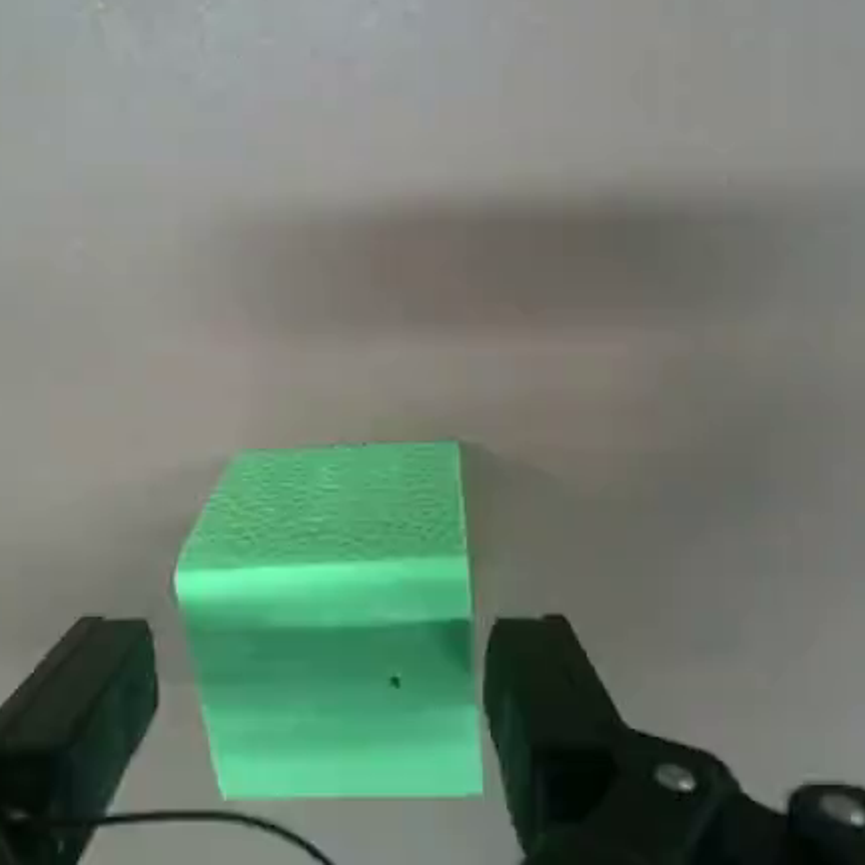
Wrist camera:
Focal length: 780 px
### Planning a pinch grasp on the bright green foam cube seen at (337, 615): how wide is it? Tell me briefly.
Close to 60 mm.

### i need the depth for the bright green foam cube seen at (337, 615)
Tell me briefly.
Approximately 157 mm.

